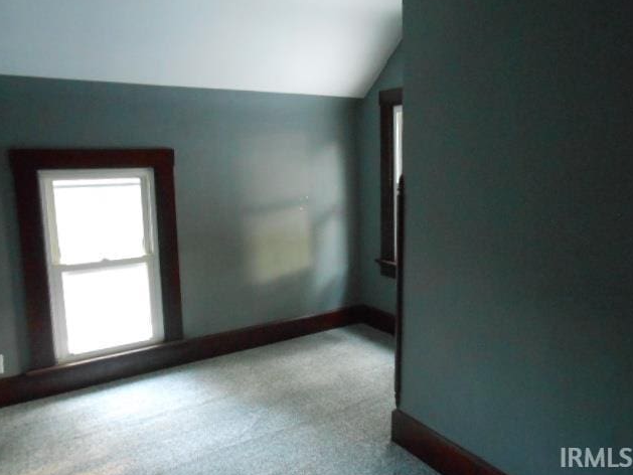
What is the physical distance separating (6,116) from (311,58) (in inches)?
75.0

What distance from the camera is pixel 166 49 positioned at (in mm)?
3046

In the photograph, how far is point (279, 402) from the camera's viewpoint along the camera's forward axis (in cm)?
303

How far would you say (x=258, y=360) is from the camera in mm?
3660

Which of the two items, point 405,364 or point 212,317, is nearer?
point 405,364

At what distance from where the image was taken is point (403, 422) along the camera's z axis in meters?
2.55

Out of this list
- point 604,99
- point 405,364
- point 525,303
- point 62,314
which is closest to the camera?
point 604,99

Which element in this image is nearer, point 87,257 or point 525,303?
point 525,303

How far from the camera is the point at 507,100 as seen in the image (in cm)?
194

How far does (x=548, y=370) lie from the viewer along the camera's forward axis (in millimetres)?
1889

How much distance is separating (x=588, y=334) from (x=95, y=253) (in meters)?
2.80

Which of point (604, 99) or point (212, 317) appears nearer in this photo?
point (604, 99)

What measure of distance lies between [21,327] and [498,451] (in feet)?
8.79

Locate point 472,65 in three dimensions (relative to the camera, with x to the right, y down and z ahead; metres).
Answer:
(0.62, -0.68, 2.07)

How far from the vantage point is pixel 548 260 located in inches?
73.0

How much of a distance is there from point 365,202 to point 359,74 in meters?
1.02

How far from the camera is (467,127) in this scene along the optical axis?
2.12m

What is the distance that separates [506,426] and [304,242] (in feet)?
7.62

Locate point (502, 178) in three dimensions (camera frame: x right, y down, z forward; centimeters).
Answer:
(71, -23, 199)

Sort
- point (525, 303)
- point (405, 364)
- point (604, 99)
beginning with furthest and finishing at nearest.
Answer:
point (405, 364)
point (525, 303)
point (604, 99)

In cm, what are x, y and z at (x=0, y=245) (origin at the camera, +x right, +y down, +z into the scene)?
(-180, 4, 296)

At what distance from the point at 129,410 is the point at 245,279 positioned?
1.24 metres

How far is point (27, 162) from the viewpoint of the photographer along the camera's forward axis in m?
2.95
